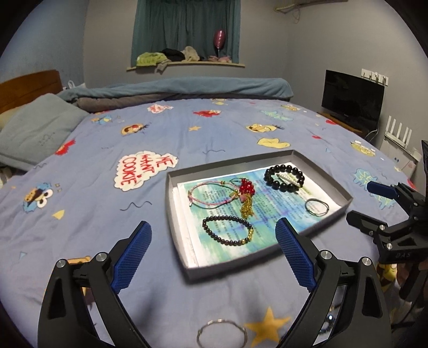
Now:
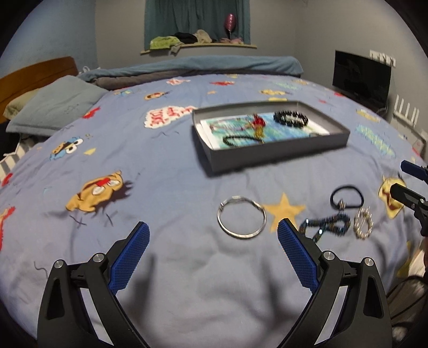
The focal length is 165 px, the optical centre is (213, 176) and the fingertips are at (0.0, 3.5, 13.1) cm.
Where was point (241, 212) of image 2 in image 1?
[221, 333]
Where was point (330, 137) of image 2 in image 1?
[331, 216]
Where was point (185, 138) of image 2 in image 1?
[159, 214]
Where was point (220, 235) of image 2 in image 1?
out of view
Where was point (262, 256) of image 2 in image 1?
out of view
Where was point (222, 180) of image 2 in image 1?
[201, 290]
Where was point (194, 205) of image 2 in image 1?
[169, 325]
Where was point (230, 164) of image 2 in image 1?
[211, 274]
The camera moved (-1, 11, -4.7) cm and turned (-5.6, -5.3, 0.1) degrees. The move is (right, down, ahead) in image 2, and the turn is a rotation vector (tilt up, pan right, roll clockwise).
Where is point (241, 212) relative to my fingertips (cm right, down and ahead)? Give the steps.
Same point in image 1: (221, 333)
Lens distortion: too large to triangulate
Estimated depth ≈ 17.1 cm
Right of the camera = (x - centre x) * depth / focal length = (241 - 213) * 17.1 / 165 = 2.9 cm
Down from the camera = (y - centre y) * depth / focal length = (212 - 176) * 17.1 / 165 = 3.7 cm
Offset = (right, down, depth) - fingertips = (2.9, 3.7, 17.1) - (0.0, 3.5, 13.1) = (2.9, 0.2, 4.0) cm
Would the fingertips close on that exact spot? no
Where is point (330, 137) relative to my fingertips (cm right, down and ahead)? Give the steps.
Same point in image 1: (331, 216)
Lens distortion: too large to triangulate
Estimated depth ≈ 23.0 cm
Right of the camera ≈ 20.3 cm
Down from the camera ≈ -6.9 cm
Offset = (right, down, depth) - fingertips = (20.3, -6.9, 23.0) - (0.0, 3.5, 13.1) = (20.3, -10.4, 9.9) cm
Would the fingertips close on that exact spot? no
